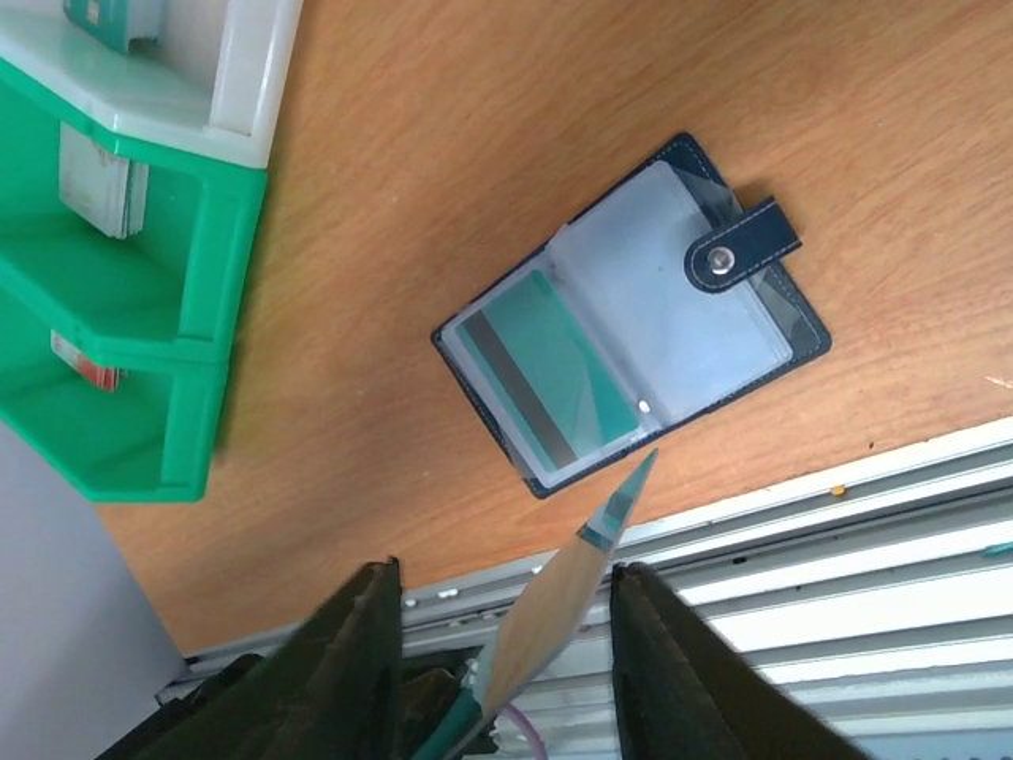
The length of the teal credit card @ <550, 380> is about 87 mm.
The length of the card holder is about 166 mm.
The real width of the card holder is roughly 99 mm.
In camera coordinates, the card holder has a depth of 259 mm.
